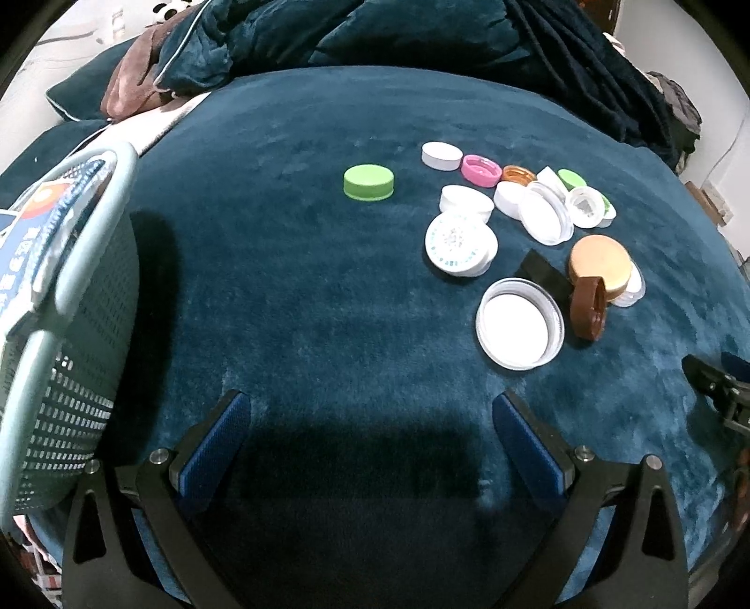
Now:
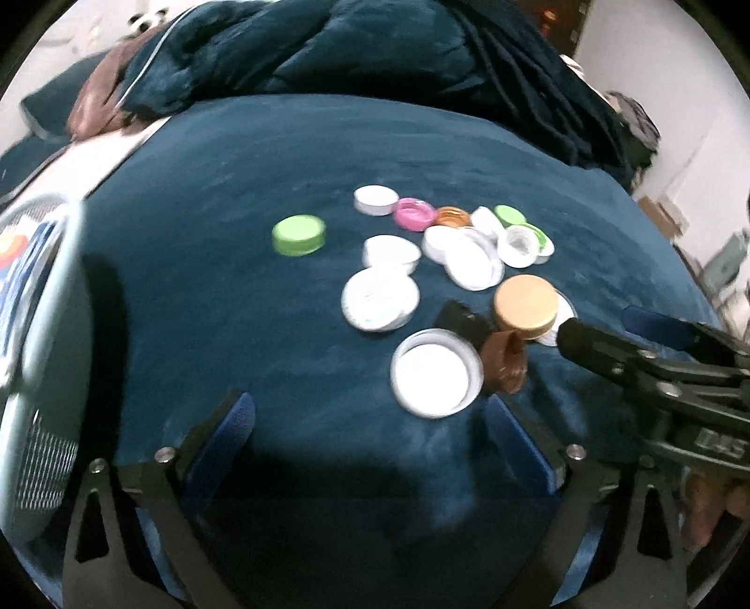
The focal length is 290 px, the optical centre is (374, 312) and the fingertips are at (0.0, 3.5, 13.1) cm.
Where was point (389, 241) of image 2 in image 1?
[464, 190]
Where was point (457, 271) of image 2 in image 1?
[530, 224]
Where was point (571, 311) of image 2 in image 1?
[639, 276]
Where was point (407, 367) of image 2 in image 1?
[490, 316]
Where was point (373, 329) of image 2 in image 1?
[457, 272]
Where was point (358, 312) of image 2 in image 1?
[444, 252]
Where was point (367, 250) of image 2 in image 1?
[444, 196]
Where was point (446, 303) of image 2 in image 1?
[527, 253]
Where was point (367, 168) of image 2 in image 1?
[427, 129]
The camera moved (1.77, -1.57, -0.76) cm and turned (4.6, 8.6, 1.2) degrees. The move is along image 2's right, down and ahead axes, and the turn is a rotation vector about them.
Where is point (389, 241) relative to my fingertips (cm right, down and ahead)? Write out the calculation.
Match in image 1: (464, 190)
Lens distortion: too large to triangulate
Estimated depth ≈ 17.0 cm
Right of the camera = (x - centre x) × depth / focal length = (389 - 374) × 17.0 / 290 = 0.9 cm
Down from the camera = (y - centre y) × depth / focal length = (241 - 312) × 17.0 / 290 = -4.2 cm
From the fingertips = (right, down, depth) - fingertips = (0.9, -4.2, 17.0) - (0.0, 3.5, 13.1) = (0.9, -7.7, 3.9) cm
If I closed now, would that point be between the fingertips? no
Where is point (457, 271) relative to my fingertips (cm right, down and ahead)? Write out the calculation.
Match in image 1: (530, 224)
Lens distortion: too large to triangulate
Estimated depth ≈ 16.9 cm
Right of the camera ≈ 5.0 cm
Down from the camera ≈ -2.5 cm
From the fingertips = (right, down, depth) - fingertips = (5.0, -2.5, 16.9) - (0.0, 3.5, 13.1) = (5.0, -6.0, 3.8) cm
If I closed now, would that point be between the fingertips? no
